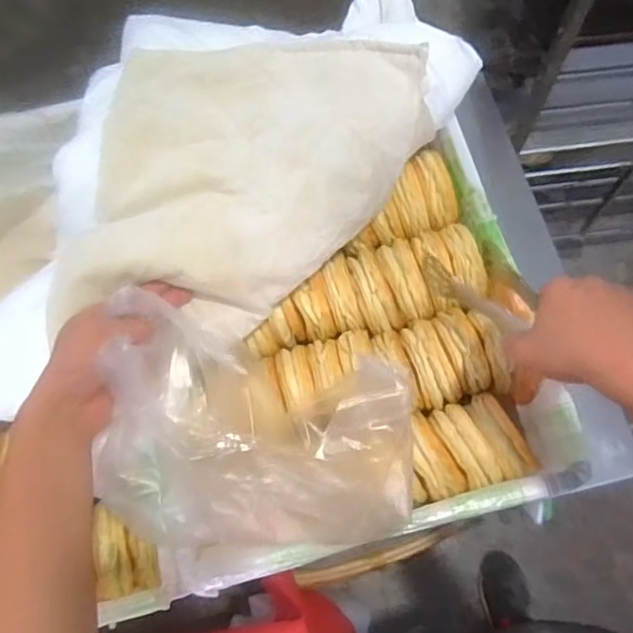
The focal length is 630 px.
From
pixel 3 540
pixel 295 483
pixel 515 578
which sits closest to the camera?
pixel 3 540

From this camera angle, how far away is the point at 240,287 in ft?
1.991

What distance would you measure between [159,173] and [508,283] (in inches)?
15.19

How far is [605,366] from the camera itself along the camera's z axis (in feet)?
1.442

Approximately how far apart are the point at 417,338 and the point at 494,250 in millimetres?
129

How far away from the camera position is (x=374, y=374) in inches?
19.37

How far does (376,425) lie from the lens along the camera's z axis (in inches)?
18.84

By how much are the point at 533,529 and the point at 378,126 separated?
1147mm

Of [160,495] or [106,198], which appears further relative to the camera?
[106,198]

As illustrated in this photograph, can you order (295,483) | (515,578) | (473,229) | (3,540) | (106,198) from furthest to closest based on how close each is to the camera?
1. (515,578)
2. (473,229)
3. (106,198)
4. (295,483)
5. (3,540)

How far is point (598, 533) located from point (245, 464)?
1356 mm

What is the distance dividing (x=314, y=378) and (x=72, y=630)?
339 millimetres

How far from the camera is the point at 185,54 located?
672 mm

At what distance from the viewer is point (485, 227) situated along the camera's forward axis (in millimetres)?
708

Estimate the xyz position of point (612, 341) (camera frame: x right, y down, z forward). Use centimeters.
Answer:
(21.4, 1.8, 45.3)

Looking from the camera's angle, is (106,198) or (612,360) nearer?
(612,360)

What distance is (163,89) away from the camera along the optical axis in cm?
66.2

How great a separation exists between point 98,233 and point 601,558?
1.439 meters

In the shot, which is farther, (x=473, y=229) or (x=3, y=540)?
(x=473, y=229)

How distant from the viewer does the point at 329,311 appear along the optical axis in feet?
2.335

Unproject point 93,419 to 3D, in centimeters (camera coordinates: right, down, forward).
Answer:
(-18.2, 8.4, 51.0)

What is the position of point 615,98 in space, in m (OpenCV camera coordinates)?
(0.632, -0.461, 1.325)

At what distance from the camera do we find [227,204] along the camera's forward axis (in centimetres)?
60.2
